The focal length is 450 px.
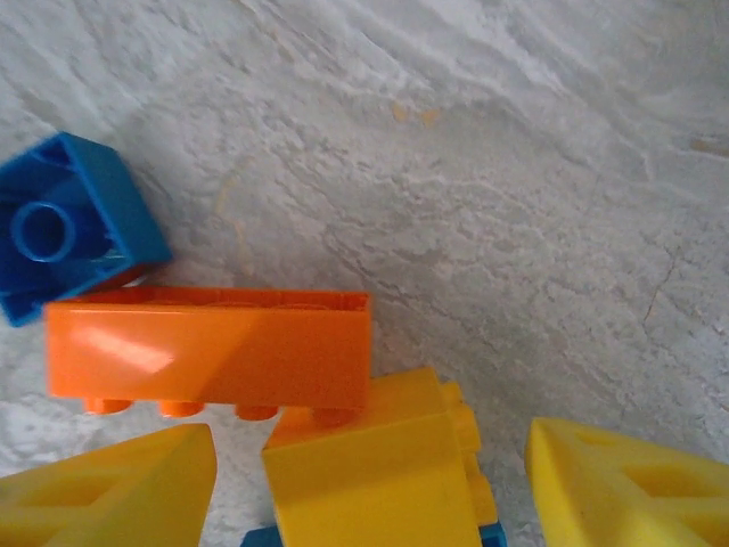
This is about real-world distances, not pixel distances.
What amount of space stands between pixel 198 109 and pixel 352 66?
41mm

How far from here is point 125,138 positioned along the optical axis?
0.11m

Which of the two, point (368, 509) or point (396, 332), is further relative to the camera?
point (396, 332)

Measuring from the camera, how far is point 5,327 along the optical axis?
11.9 centimetres

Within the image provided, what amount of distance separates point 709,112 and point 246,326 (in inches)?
4.75

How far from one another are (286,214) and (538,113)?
0.07 m

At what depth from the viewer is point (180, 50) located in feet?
0.37

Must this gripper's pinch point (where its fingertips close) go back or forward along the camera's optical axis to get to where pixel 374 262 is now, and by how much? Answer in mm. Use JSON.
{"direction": "forward", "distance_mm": 21}

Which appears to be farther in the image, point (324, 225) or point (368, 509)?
point (324, 225)

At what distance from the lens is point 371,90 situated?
0.11 m

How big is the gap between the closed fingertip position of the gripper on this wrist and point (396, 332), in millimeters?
31

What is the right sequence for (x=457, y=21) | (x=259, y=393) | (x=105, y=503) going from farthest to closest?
(x=457, y=21)
(x=259, y=393)
(x=105, y=503)

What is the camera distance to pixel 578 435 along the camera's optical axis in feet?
0.26

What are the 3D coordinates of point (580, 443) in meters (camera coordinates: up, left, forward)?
(-0.030, -0.037, 0.077)

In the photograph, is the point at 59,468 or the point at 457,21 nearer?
the point at 59,468

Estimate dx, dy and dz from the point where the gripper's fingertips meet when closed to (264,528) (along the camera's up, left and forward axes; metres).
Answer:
(-0.031, 0.028, 0.023)

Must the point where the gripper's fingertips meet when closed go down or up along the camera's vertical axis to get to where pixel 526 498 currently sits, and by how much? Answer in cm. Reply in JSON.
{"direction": "down", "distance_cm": 2.5}

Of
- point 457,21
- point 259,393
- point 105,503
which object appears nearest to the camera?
point 105,503

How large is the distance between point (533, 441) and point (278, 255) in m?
0.07

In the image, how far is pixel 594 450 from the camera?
0.07 metres

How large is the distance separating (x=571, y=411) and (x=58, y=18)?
166 millimetres

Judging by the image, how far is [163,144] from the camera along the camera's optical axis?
0.373 feet

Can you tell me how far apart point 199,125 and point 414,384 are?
84 mm

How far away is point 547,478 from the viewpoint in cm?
8.5

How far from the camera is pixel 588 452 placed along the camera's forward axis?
2.89 inches

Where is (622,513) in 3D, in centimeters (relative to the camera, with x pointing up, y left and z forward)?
(-3.3, -3.5, 6.1)

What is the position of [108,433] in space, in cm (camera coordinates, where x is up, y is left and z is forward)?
(-4.4, 7.0, 12.1)
